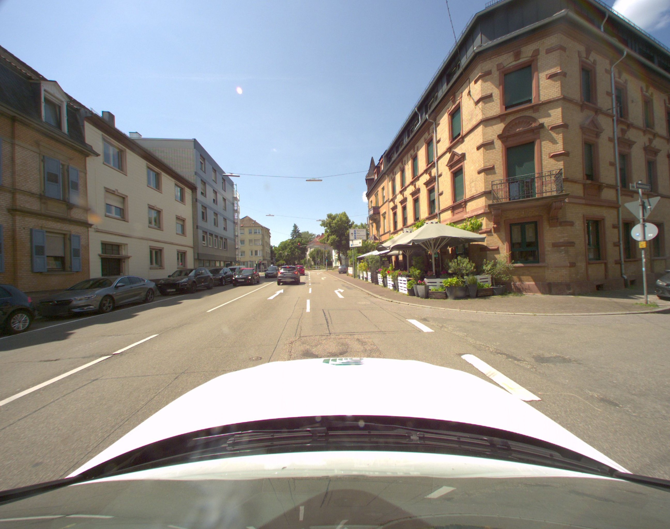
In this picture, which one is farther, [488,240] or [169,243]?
[169,243]

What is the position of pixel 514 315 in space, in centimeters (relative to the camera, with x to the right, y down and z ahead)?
(518, 154, 743)

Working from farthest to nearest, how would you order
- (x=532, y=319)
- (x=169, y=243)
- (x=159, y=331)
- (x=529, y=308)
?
(x=169, y=243) > (x=529, y=308) > (x=532, y=319) > (x=159, y=331)

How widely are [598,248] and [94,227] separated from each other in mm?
25345

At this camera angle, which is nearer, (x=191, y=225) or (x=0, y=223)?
(x=0, y=223)

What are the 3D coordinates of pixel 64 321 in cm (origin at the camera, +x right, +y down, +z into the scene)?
(-906, 191, 825)

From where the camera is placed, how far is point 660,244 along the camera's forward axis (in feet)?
46.1

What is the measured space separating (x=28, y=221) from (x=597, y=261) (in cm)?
2430

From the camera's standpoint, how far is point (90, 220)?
44.3 ft

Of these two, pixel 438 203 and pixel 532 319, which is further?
pixel 438 203

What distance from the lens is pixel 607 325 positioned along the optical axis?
19.6 feet

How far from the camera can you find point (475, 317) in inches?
287

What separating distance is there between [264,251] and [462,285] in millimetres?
65018

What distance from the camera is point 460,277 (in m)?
10.7

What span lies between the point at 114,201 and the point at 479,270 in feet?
69.0

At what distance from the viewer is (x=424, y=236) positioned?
11387mm

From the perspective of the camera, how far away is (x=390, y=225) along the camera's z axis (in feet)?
87.2

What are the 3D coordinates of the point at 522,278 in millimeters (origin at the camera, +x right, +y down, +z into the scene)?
(8075, 677, 11094)

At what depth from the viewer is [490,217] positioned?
11.7 meters

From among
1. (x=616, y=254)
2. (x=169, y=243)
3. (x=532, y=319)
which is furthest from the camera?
(x=169, y=243)

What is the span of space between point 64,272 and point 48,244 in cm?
139

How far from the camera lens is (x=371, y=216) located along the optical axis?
31.6 m

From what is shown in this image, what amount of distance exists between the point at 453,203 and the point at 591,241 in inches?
250
